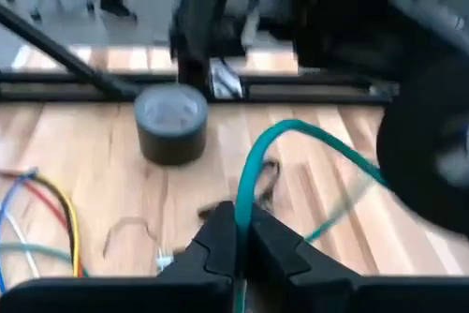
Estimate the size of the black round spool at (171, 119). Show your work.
True size ≈ 12.3 cm
Edges: (169, 85), (175, 164)
Apparent size = sqrt((175 - 169)^2 + (164 - 85)^2) = 79 px
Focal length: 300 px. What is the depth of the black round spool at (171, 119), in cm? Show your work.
Depth = focal length * true size / apparent size = 300 * 12.3 / 79 = 46.7 cm
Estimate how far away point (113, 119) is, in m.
0.52
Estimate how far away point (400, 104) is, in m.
0.12
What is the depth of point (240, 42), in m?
0.14
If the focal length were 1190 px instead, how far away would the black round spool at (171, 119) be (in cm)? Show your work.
Depth = focal length * true size / apparent size = 1190 * 12.3 / 79 = 185.3 cm
